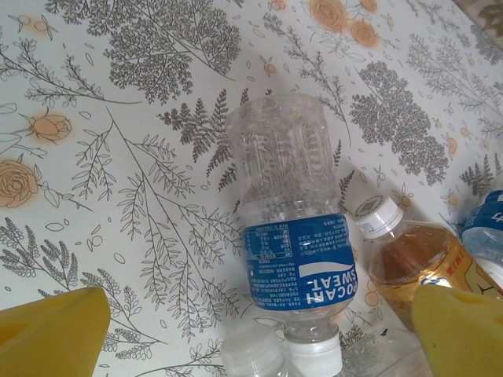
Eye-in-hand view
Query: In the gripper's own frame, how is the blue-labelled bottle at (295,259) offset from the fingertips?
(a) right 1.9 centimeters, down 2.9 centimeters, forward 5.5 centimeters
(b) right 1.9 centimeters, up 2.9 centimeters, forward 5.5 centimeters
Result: a
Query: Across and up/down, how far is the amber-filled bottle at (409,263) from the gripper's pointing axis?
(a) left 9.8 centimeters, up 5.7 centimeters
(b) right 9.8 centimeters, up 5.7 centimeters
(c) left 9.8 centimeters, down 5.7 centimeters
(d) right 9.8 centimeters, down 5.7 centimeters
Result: d
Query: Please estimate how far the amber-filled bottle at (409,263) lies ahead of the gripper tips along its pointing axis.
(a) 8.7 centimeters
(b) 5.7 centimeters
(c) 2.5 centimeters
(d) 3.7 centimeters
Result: a
